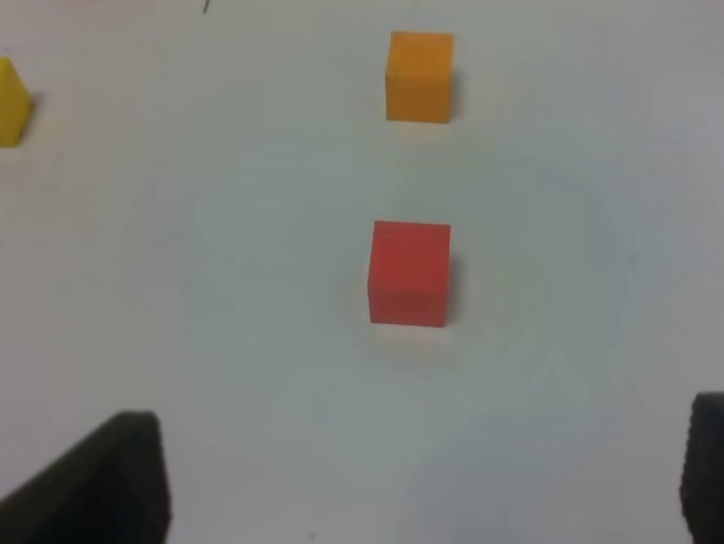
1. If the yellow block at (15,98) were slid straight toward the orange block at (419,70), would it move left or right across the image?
right
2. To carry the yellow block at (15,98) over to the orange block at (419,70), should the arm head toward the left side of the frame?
no
